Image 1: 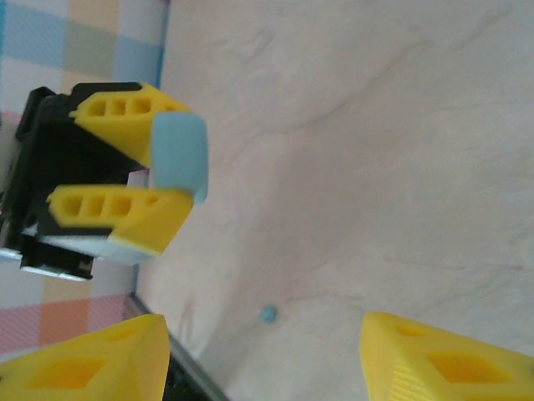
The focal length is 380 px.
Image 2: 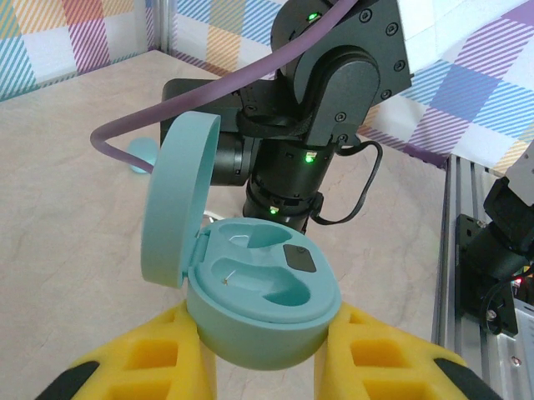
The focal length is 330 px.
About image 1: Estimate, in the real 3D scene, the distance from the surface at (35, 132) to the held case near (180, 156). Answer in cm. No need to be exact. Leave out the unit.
9
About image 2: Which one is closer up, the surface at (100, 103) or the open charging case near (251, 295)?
open charging case near (251, 295)
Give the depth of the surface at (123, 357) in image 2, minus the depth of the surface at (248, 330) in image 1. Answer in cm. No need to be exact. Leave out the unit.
-41
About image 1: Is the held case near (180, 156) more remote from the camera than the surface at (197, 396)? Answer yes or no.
no
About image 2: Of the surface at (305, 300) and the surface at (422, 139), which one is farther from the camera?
surface at (422, 139)
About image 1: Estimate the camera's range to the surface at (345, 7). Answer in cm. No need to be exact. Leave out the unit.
37
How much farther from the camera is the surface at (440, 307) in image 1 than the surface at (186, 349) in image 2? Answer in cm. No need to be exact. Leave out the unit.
22
